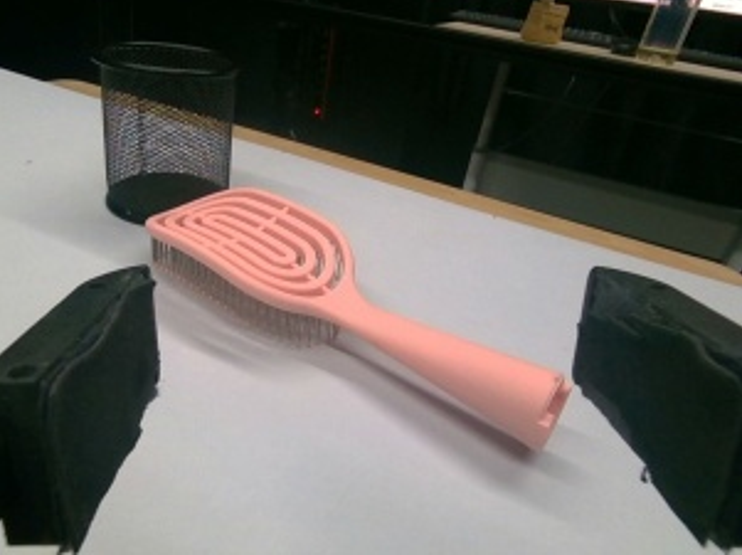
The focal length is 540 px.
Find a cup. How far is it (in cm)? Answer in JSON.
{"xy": [168, 80], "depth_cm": 29.7}
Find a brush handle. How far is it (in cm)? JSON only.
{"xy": [511, 388], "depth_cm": 19.9}
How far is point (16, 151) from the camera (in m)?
0.421
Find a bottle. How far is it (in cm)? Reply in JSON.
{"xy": [674, 3], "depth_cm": 109.8}
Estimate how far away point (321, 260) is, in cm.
26.4
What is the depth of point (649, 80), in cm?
98.3
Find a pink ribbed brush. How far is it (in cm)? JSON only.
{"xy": [242, 242], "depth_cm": 26.6}
